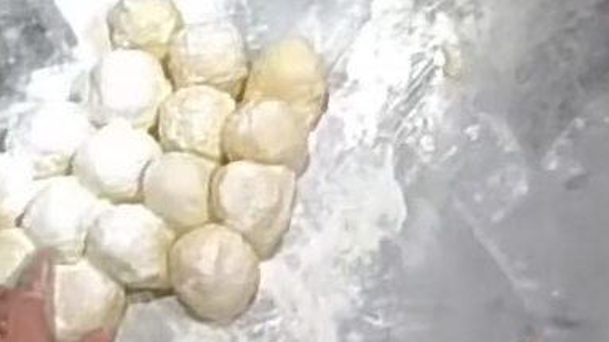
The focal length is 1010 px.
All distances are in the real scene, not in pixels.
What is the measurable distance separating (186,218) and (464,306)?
19.8 cm

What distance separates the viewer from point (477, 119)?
741 millimetres

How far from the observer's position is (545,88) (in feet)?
2.457

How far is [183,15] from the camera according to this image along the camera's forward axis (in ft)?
2.494

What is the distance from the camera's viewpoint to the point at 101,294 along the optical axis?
668 mm

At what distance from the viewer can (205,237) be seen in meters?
0.652

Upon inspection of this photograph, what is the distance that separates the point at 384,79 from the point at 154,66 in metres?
0.171

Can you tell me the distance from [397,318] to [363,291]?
29 millimetres

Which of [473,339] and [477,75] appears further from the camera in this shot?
[477,75]

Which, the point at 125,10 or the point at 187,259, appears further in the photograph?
the point at 125,10

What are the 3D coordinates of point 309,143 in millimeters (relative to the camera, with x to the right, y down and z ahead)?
(4, -20, 735)

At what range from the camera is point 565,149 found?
0.730 metres

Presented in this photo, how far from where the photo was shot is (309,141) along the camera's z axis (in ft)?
2.411

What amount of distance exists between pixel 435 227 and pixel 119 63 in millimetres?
251

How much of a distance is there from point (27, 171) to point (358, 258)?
0.231 m

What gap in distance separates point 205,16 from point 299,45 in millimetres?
94

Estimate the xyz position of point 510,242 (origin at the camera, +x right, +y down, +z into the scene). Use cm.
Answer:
(14.5, 5.0, 70.6)

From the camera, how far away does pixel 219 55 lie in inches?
27.79

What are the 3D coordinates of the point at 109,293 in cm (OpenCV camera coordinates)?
(-12.6, 7.9, 67.0)

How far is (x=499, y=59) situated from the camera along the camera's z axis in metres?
0.758

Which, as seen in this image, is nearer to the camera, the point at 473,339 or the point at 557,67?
the point at 473,339
